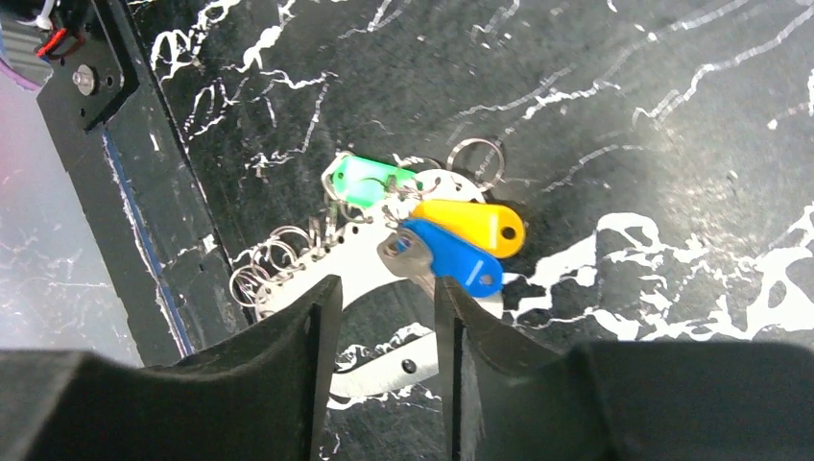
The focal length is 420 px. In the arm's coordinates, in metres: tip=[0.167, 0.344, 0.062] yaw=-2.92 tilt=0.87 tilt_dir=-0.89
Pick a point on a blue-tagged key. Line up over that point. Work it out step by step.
Blue-tagged key: pixel (462, 261)
Going straight down, the gripper lands at: (422, 268)
Error right in the picture ≈ 0.016 m
Error up in the picture ≈ 0.004 m
Picture right, in the arm's axes = (cos(yaw), sin(yaw)) = (cos(-2.92), sin(-2.92)) = (-0.976, -0.220)
Picture up, in the arm's axes = (-sin(yaw), cos(yaw)) = (0.220, -0.976)
Move = error right · picture right + error up · picture up = 0.016 · (-0.976, -0.220) + 0.004 · (0.220, -0.976) = (-0.015, -0.007) m
Goal = tip + move = (0.167, 0.344) + (-0.015, -0.007) = (0.152, 0.337) m
Length of the move = √((-0.015)² + (-0.007)²) = 0.017 m
Lined up before moving (within 0.02 m)? 0.017 < 0.02, so yes
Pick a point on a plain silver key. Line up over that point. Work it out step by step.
Plain silver key: pixel (405, 254)
Going straight down, the gripper lands at: (422, 268)
Error right in the picture ≈ -0.008 m
Error up in the picture ≈ 0.006 m
Picture right, in the arm's axes = (cos(yaw), sin(yaw)) = (cos(-2.92), sin(-2.92)) = (-0.976, -0.220)
Picture up, in the arm's axes = (-sin(yaw), cos(yaw)) = (0.220, -0.976)
Move = error right · picture right + error up · picture up = -0.008 · (-0.976, -0.220) + 0.006 · (0.220, -0.976) = (0.009, -0.004) m
Goal = tip + move = (0.167, 0.344) + (0.009, -0.004) = (0.176, 0.340) m
Length of the move = √(0.009² + (-0.004)²) = 0.010 m
Lined up before moving (within 0.02 m)? 0.010 < 0.02, so yes
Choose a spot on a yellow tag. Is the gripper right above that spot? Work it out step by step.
Yellow tag: pixel (484, 223)
Going straight down, the gripper lands at: (422, 268)
Error right in the picture ≈ 0.025 m
Error up in the picture ≈ 0.020 m
Picture right, in the arm's axes = (cos(yaw), sin(yaw)) = (cos(-2.92), sin(-2.92)) = (-0.976, -0.220)
Picture up, in the arm's axes = (-sin(yaw), cos(yaw)) = (0.220, -0.976)
Move = error right · picture right + error up · picture up = 0.025 · (-0.976, -0.220) + 0.020 · (0.220, -0.976) = (-0.020, -0.025) m
Goal = tip + move = (0.167, 0.344) + (-0.020, -0.025) = (0.147, 0.319) m
Length of the move = √((-0.020)² + (-0.025)²) = 0.032 m
Lined up (within 0.02 m)? 0.032 ≥ 0.02, so no
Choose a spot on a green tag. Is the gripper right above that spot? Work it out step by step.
Green tag: pixel (360, 191)
Going straight down, the gripper lands at: (422, 268)
Error right in the picture ≈ -0.037 m
Error up in the picture ≈ 0.033 m
Picture right, in the arm's axes = (cos(yaw), sin(yaw)) = (cos(-2.92), sin(-2.92)) = (-0.976, -0.220)
Picture up, in the arm's axes = (-sin(yaw), cos(yaw)) = (0.220, -0.976)
Move = error right · picture right + error up · picture up = -0.037 · (-0.976, -0.220) + 0.033 · (0.220, -0.976) = (0.043, -0.024) m
Goal = tip + move = (0.167, 0.344) + (0.043, -0.024) = (0.210, 0.320) m
Length of the move = √(0.043² + (-0.024)²) = 0.049 m
Lined up (within 0.02 m)? 0.049 ≥ 0.02, so no
